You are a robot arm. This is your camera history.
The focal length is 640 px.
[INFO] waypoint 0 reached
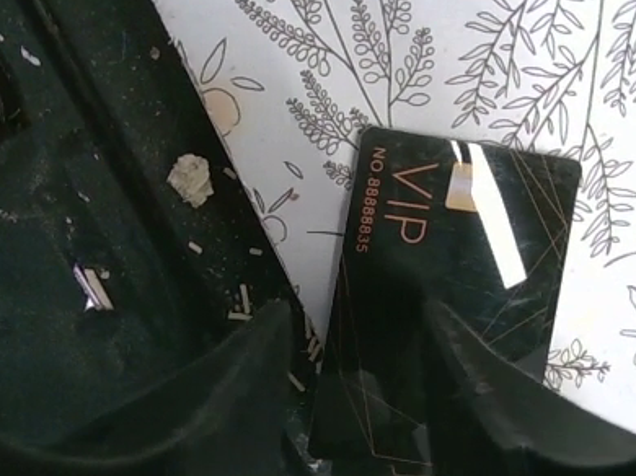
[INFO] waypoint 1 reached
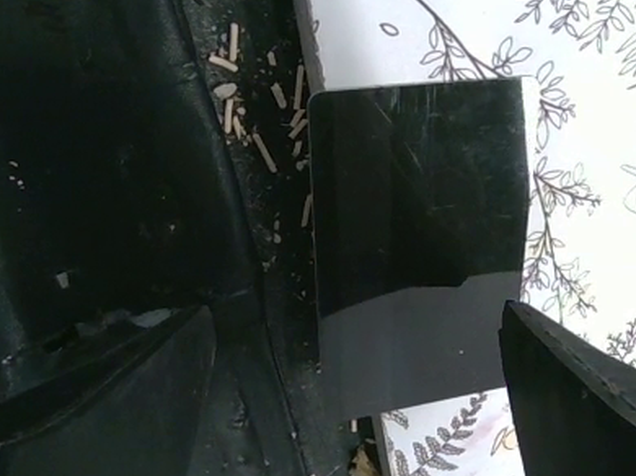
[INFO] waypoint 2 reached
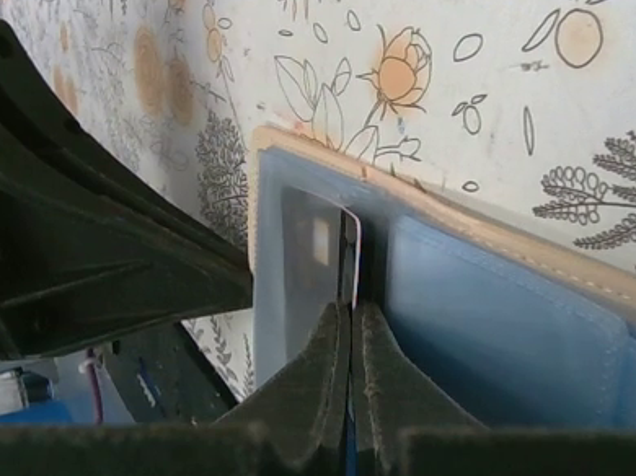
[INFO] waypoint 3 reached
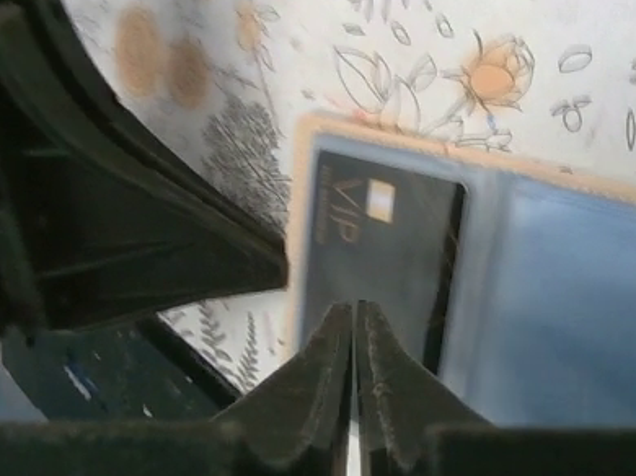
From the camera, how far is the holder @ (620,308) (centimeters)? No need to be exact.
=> 15 cm.
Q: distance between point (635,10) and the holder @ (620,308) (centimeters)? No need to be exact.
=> 7 cm.
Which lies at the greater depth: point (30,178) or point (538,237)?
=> Point (30,178).
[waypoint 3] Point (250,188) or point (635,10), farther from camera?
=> Point (250,188).
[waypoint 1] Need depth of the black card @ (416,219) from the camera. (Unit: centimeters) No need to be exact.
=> 15 cm.
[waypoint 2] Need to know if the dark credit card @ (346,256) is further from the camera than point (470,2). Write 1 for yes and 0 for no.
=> 1
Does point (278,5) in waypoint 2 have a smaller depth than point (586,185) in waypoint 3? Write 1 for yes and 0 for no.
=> 0
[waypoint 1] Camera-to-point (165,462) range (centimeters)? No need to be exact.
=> 12 cm.
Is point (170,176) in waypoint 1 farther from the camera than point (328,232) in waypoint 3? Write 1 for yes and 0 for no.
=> 0
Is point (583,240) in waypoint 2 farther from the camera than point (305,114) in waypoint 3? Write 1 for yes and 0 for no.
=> 0
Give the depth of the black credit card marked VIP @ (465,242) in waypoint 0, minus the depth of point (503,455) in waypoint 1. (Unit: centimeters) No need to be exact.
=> -4 cm.
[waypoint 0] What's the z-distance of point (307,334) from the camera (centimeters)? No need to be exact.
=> 17 cm.
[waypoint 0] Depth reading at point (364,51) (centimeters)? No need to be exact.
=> 14 cm.
